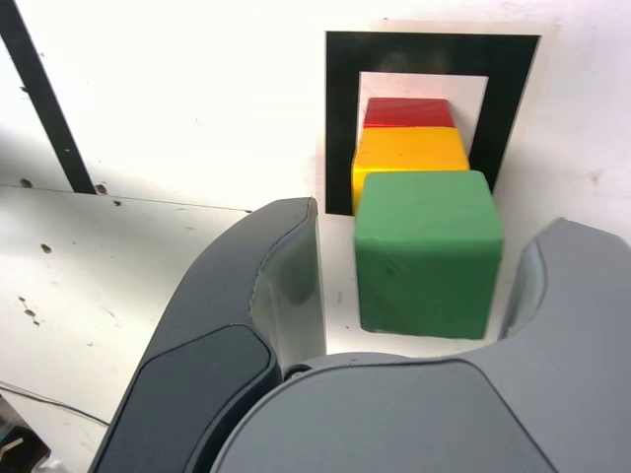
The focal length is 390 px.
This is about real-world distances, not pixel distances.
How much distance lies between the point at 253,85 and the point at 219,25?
1.30 inches

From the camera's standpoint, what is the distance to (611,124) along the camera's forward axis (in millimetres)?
186

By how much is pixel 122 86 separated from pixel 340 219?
0.153 metres

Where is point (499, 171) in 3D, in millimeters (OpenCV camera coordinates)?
(103, -36, 211)

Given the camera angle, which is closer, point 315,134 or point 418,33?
point 418,33

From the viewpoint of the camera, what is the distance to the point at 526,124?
0.635 feet

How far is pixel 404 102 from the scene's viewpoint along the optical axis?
0.628 feet

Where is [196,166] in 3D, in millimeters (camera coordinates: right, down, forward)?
(-75, -46, 248)

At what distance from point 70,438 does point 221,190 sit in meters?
0.583

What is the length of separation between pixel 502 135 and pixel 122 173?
0.238 metres

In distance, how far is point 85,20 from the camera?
0.205 m

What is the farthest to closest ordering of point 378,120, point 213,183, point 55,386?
point 55,386 > point 213,183 > point 378,120

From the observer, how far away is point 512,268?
0.247m

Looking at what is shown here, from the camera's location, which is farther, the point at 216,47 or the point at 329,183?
the point at 329,183

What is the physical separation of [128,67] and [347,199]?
0.148 m

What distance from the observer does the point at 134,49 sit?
21.0cm

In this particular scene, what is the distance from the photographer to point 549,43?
17.1 cm

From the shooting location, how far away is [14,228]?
321mm

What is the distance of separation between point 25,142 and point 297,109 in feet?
0.648

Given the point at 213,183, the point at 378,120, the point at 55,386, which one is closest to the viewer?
the point at 378,120

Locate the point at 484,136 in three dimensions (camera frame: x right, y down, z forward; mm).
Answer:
(90, -53, 201)

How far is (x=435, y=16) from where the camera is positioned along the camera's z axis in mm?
173

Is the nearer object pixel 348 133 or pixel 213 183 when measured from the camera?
pixel 348 133
